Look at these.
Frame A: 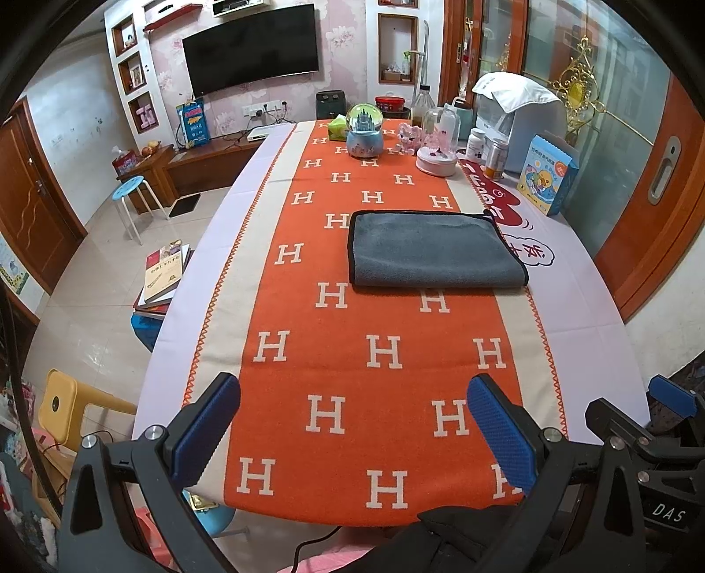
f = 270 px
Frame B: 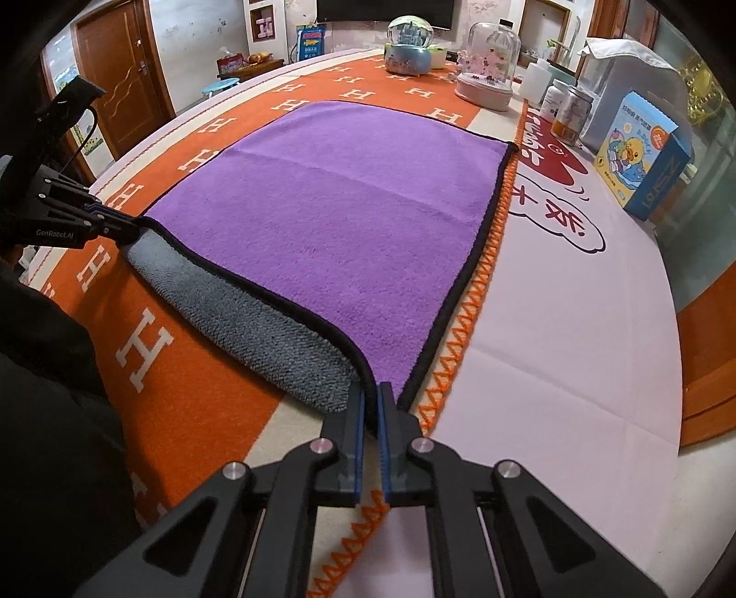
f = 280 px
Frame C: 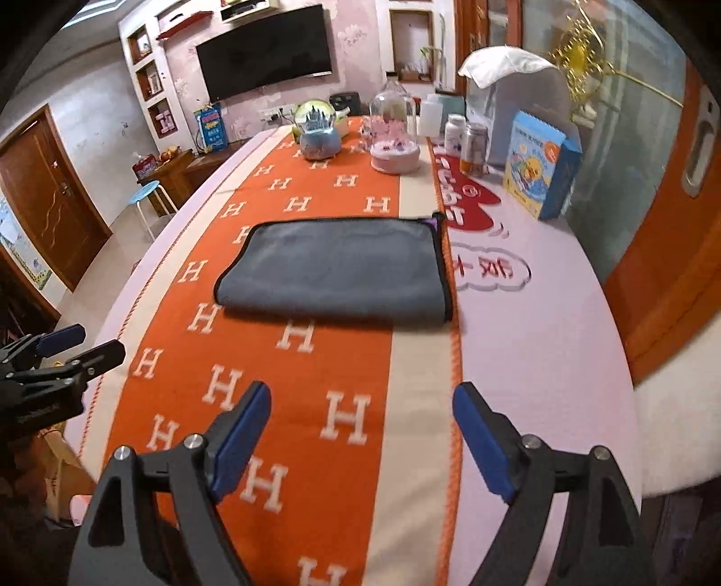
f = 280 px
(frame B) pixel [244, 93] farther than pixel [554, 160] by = 3.8 inches.
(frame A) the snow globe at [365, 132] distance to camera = 24.2 inches.
